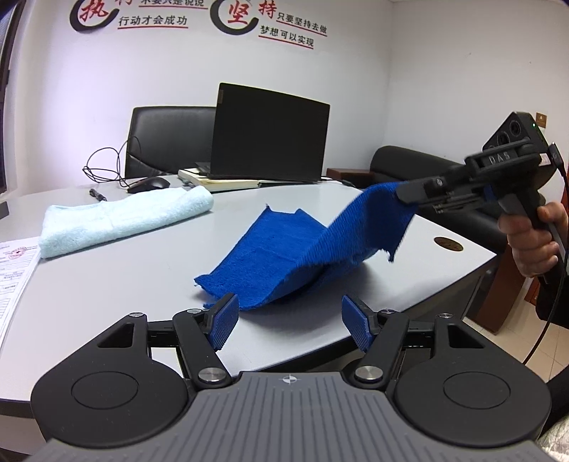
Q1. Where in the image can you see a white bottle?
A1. I can't tell, because I don't see any white bottle.

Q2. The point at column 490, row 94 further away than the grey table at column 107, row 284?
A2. Yes

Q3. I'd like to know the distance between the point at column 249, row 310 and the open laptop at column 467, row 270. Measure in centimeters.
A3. This image doesn't seem to have an open laptop in it.

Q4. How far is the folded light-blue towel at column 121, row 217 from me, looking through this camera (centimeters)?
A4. Roughly 34.9 centimeters from the viewpoint.

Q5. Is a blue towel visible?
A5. Yes

